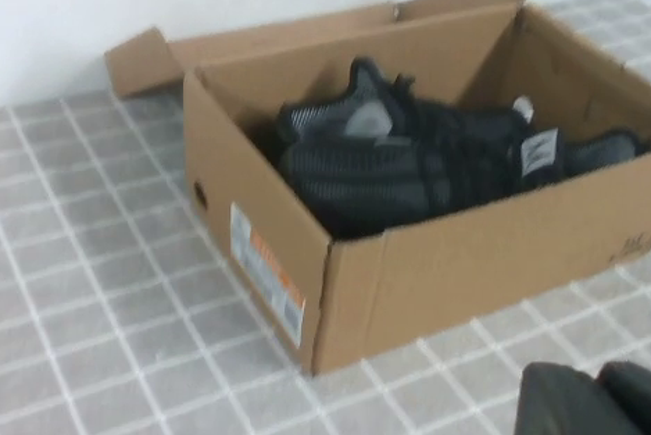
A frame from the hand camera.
The box at x=350, y=300 lies at roughly 0.52 m from the camera.
The span of the box at x=350, y=300 from edge to edge is 0.35 m.
